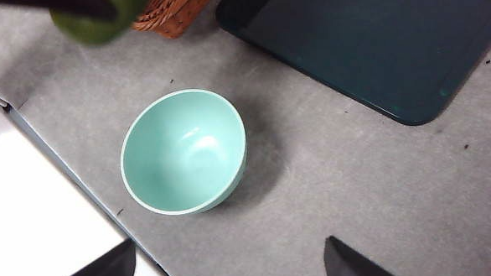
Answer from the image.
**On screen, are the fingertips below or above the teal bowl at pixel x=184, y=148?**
Below.

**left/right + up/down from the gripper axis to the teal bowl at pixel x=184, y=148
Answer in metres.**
Left 0.047 metres, then down 0.059 metres.

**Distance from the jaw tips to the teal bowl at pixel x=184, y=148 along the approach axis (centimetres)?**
About 26.5 centimetres.

